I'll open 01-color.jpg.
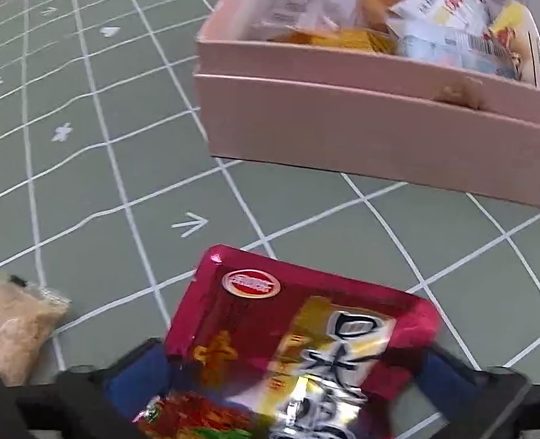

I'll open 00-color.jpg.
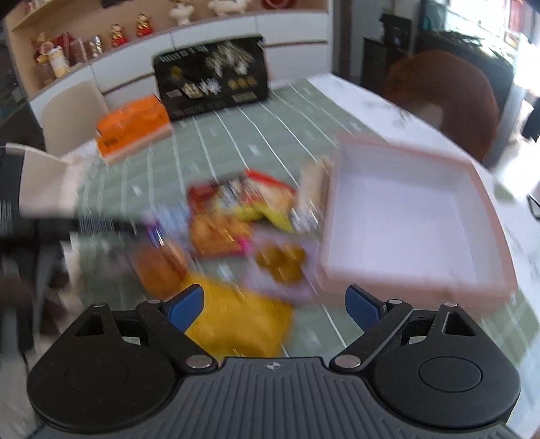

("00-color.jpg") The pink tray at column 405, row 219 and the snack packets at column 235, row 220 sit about 20.3cm from each other.
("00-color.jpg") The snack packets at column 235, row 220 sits 27.6cm from the camera.
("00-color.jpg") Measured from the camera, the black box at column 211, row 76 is 44.1cm away.
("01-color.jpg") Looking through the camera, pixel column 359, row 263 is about 17.3cm away.
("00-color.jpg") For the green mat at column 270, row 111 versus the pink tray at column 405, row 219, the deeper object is the green mat.
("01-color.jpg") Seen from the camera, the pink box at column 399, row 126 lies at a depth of 16.5cm.
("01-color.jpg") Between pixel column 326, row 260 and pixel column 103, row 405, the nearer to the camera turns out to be pixel column 103, row 405.
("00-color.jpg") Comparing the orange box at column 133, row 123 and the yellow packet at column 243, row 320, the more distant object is the orange box.
